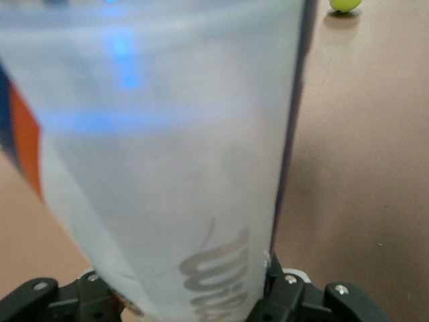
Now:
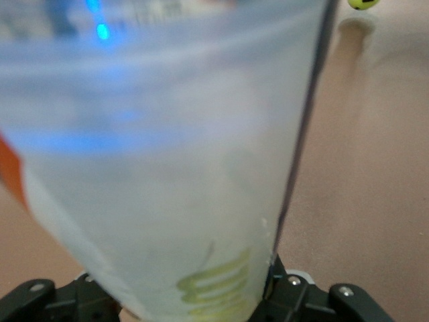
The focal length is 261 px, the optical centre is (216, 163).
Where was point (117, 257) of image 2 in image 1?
on the gripper
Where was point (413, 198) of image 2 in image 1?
[375, 205]
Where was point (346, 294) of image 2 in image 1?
on the gripper
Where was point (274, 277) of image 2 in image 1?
on the gripper
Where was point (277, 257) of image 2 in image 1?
on the gripper
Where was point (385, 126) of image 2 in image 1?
[351, 128]
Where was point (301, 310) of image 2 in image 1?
on the gripper
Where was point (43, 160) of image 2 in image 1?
out of view
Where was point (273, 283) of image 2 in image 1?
on the gripper
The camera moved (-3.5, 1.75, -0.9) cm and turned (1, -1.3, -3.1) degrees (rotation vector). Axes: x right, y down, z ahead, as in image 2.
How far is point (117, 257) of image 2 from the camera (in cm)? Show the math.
Match in image 1: it moves with the camera, so can't triangulate
Depth by eye: about 8.2 cm
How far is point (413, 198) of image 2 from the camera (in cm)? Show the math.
Match in image 1: (375, 205)
Lens distortion: small
Corrected for the turn = (375, 205) rotated by (-1, 1.3, 3.1) degrees = (381, 219)
Parallax in x = 381 - 413 = -32 px
Pixels from centre = 381 - 216 = 165 px
Depth = (focal length * move right - pixels from centre * move ahead) / parallax = (261 * (-3.5) - 165 * (-0.9)) / (-32) = (-913.5 - (-148.5)) / (-32) = -765 / (-32) = 23.9 cm
